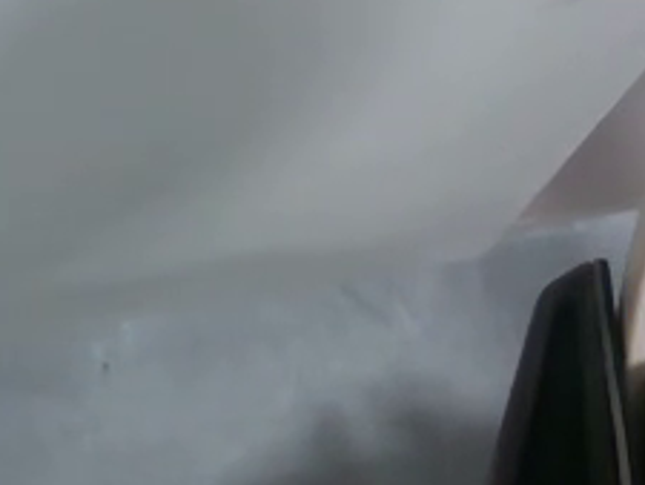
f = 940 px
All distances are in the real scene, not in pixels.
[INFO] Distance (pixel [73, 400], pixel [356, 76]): 50.6 centimetres.
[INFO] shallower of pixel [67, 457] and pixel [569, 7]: Pixel [569, 7].
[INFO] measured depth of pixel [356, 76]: 36.2 centimetres.
